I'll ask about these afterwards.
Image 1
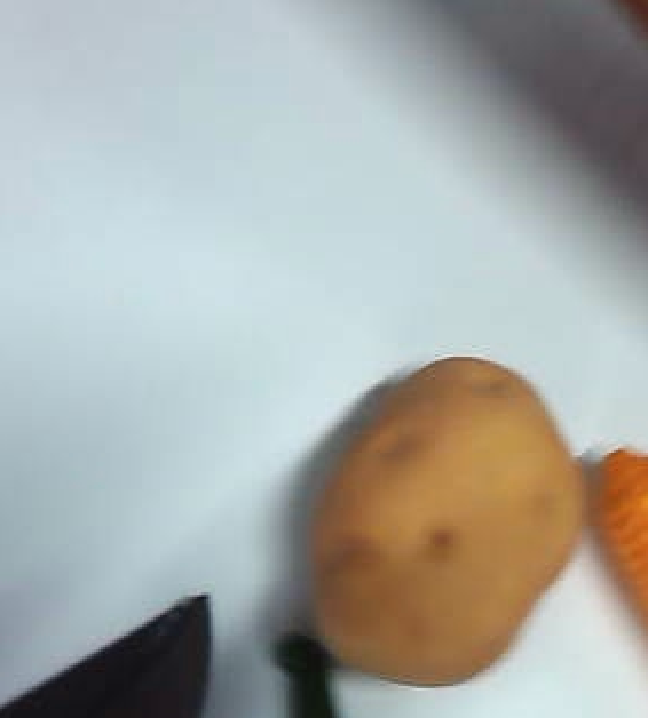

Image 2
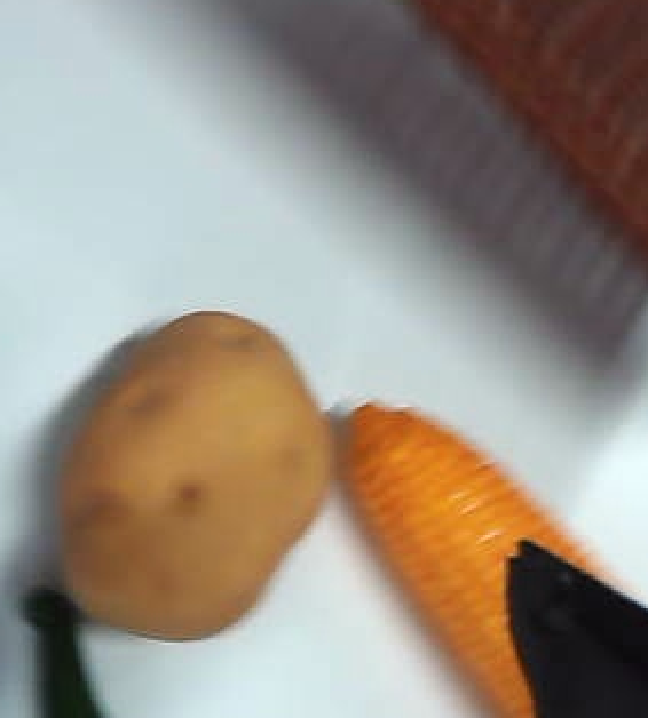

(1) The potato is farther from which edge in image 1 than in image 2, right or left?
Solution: Left.
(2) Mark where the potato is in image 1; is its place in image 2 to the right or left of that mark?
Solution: Left.
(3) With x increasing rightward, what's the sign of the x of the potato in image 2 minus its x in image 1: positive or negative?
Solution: Negative.
